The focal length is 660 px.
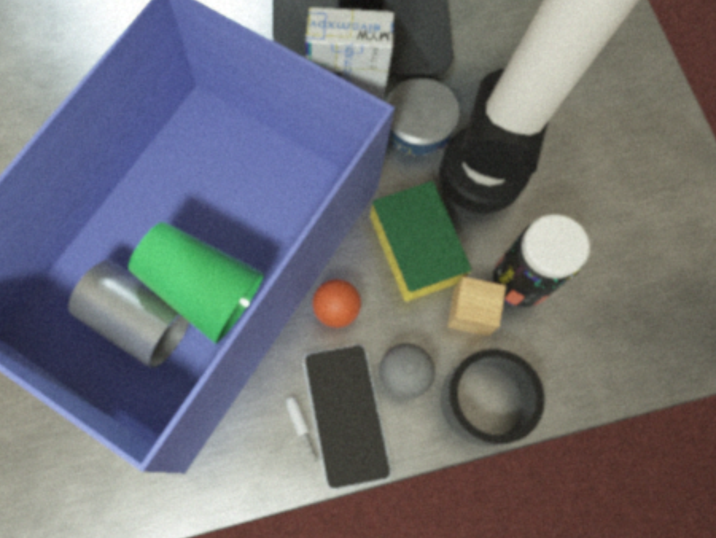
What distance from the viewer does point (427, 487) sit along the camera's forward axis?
135.1 centimetres

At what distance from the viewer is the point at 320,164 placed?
768 mm

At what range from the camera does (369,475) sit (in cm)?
65.8

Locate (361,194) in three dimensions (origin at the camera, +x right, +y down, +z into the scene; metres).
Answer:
(0.004, -0.078, 0.697)

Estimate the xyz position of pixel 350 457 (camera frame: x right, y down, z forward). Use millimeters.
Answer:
(-8, 192, 663)

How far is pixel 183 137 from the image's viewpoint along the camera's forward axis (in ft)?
2.524

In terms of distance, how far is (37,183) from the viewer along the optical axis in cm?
61.0

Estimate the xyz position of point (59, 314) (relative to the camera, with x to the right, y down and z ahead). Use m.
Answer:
(-0.327, 0.050, 0.695)

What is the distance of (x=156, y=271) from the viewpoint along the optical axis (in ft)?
1.988

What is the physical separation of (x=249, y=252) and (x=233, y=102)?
7.34 inches

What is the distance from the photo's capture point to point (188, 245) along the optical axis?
24.23 inches

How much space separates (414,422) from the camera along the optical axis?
2.249 feet

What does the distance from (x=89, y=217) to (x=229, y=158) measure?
0.174 m

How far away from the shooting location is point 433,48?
81.6cm
